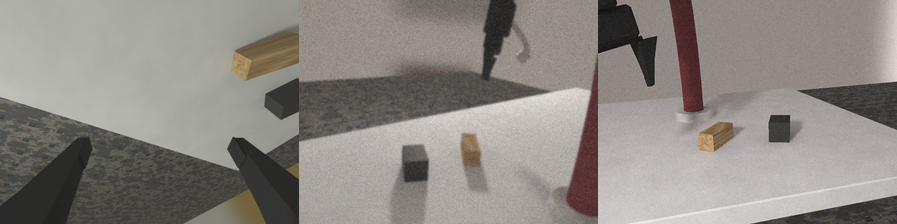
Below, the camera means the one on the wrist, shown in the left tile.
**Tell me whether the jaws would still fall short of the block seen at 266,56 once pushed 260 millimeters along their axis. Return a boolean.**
False

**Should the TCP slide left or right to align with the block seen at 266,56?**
Right

